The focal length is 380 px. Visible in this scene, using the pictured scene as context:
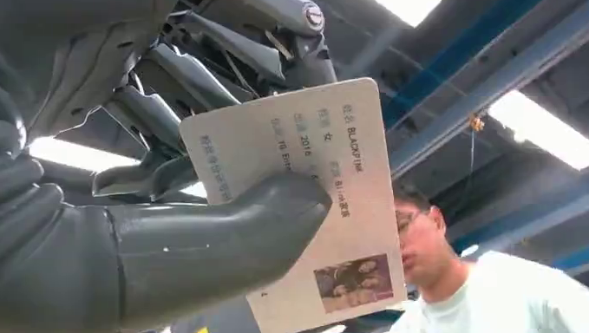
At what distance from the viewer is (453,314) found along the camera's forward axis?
723 millimetres

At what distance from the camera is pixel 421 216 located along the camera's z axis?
767 mm

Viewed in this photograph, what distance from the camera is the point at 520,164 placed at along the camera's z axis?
9.753 feet

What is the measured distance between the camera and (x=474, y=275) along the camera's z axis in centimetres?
73.9

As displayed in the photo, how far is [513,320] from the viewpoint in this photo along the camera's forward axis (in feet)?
2.075

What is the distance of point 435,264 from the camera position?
749mm

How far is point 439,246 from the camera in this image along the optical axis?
76.4 centimetres

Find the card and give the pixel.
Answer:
(336, 218)

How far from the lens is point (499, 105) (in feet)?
7.039
